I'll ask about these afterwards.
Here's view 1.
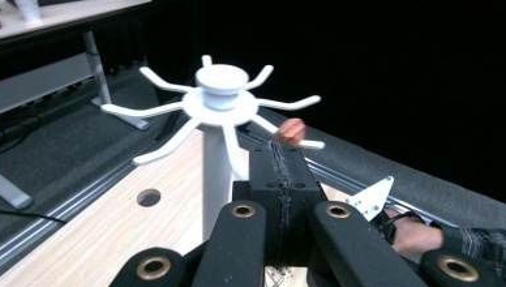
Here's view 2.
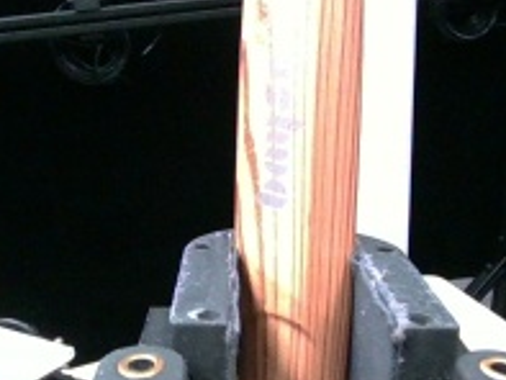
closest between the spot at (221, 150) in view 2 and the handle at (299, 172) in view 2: handle at (299, 172) in view 2
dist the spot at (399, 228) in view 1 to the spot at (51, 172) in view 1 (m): 1.682
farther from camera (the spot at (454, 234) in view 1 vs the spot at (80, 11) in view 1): spot at (80, 11) in view 1
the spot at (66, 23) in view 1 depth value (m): 1.058
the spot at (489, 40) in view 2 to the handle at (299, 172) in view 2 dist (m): 1.433
